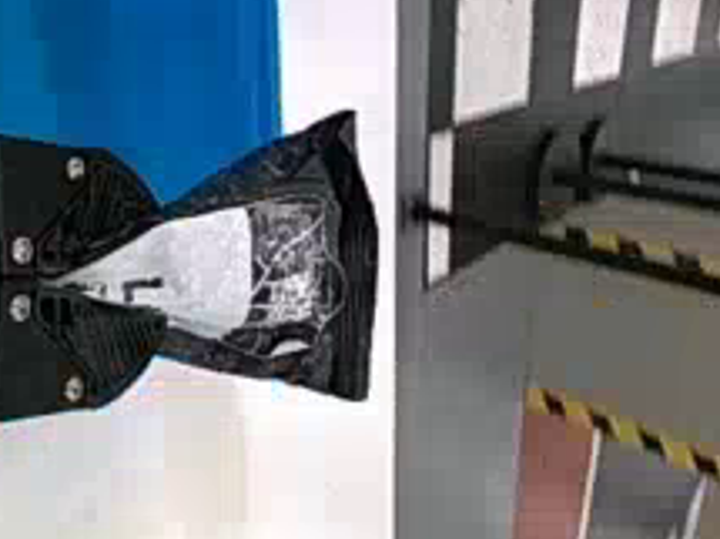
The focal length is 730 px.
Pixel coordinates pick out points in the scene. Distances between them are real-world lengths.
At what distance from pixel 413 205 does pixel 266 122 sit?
1585 millimetres

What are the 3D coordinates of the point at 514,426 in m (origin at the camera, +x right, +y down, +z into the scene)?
(0.605, 0.617, 2.801)

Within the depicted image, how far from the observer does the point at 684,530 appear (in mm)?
6629

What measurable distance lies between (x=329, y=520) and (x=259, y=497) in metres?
0.10

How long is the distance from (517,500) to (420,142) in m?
1.83

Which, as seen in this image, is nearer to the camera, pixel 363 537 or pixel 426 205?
pixel 363 537

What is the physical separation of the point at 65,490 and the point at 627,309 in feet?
7.49

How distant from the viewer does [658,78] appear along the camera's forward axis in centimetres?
309.6

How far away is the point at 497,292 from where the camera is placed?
7.844 feet

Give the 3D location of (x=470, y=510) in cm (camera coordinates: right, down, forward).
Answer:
(41.8, 90.8, 269.0)

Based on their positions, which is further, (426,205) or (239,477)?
(426,205)

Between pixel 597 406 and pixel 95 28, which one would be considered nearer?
pixel 95 28

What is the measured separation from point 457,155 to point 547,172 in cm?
54.1

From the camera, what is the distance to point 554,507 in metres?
3.44

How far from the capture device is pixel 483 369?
2.46m

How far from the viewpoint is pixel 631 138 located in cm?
302.3

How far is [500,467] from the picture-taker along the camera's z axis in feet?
9.19

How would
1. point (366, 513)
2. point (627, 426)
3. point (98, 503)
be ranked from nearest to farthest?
point (98, 503) → point (366, 513) → point (627, 426)

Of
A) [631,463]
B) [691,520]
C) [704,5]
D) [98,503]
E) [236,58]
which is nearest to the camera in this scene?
[236,58]

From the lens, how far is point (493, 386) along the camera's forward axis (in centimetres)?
256.2

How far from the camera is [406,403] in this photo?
213.6 centimetres

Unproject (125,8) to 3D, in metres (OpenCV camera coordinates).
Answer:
(-0.103, -0.116, 0.326)

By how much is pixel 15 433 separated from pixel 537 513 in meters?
3.25
